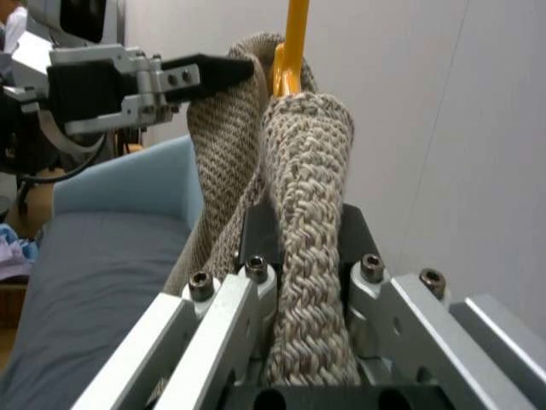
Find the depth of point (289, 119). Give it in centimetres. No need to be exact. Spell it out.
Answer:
twelve centimetres
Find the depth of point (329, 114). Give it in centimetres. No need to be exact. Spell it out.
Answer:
twelve centimetres
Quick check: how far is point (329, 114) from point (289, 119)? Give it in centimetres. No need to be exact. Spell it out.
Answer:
two centimetres
